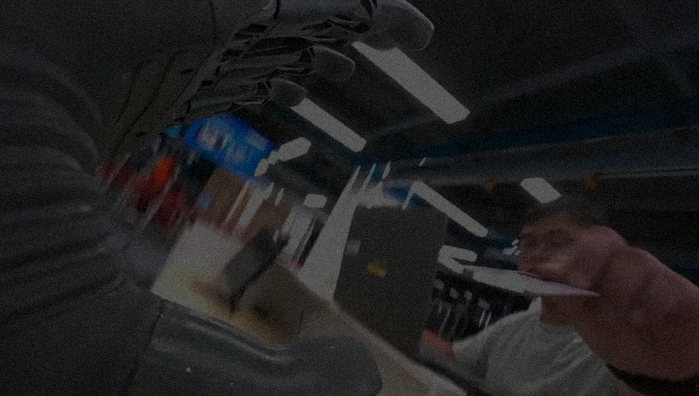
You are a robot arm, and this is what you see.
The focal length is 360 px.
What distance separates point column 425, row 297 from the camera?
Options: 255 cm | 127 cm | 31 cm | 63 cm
63 cm
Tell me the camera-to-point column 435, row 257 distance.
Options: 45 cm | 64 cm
64 cm
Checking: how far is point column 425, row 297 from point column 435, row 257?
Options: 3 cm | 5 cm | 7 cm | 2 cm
7 cm
